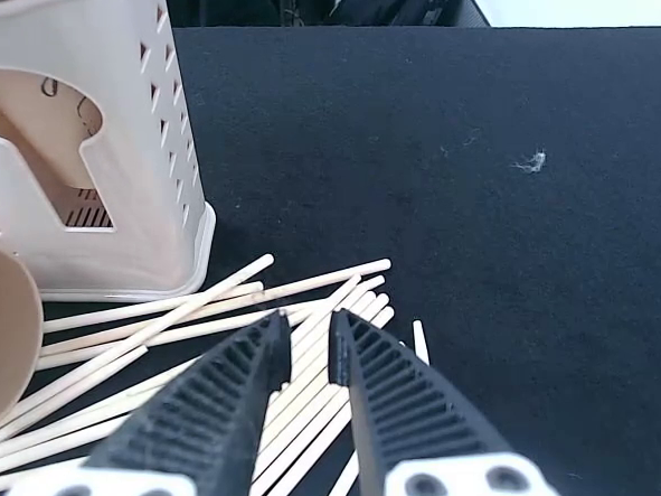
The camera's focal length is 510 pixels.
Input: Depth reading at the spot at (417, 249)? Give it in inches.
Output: Approximately 10.3 in.
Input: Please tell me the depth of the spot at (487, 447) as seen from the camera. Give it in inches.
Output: Approximately 3.4 in.
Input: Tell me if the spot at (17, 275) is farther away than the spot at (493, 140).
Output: No.
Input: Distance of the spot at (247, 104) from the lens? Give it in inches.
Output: Approximately 12.9 in.
